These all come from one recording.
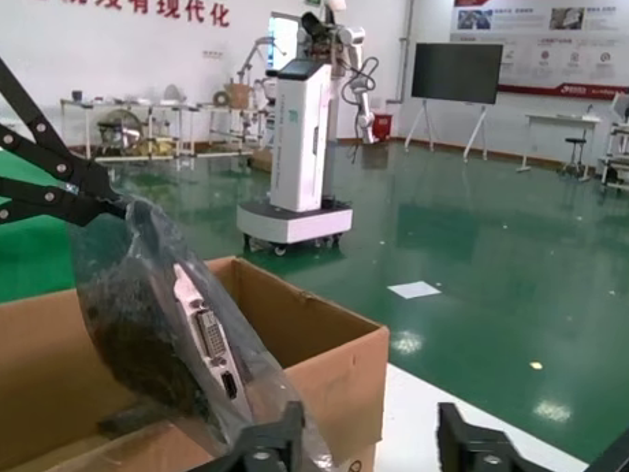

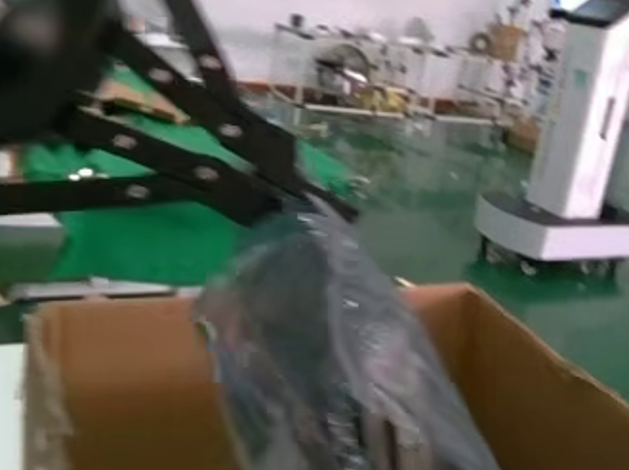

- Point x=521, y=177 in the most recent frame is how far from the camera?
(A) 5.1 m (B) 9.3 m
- (A)
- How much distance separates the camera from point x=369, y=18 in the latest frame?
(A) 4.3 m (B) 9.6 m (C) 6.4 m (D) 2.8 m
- (C)
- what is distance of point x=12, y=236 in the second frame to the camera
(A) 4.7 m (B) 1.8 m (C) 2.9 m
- (C)
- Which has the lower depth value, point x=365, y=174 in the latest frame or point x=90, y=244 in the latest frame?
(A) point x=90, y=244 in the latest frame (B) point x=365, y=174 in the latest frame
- (A)
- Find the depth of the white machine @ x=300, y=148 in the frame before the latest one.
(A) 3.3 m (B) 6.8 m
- (A)
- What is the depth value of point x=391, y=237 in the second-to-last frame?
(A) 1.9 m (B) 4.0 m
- (B)
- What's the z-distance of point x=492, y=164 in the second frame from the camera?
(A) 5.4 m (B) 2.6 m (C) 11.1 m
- (A)
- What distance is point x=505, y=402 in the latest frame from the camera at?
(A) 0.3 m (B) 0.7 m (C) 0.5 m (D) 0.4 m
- (C)
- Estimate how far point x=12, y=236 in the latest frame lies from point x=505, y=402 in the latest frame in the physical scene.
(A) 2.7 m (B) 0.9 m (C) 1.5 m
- (A)
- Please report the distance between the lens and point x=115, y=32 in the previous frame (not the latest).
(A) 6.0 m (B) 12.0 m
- (A)
